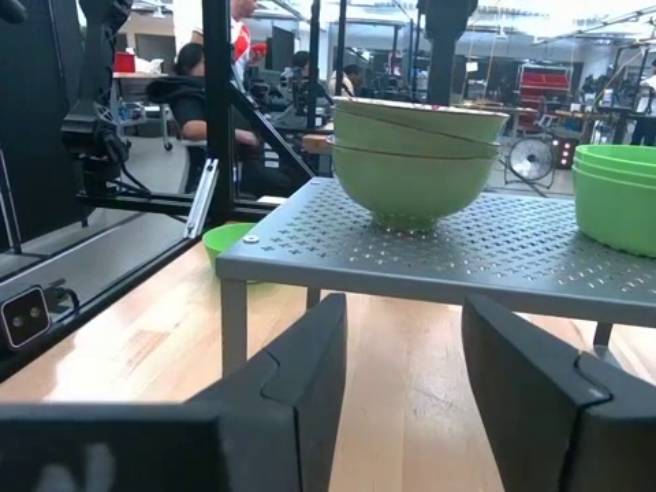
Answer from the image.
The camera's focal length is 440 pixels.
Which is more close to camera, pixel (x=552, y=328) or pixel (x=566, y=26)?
pixel (x=552, y=328)
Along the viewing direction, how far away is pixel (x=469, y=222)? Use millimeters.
approx. 335 mm
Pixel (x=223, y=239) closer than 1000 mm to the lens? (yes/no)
yes
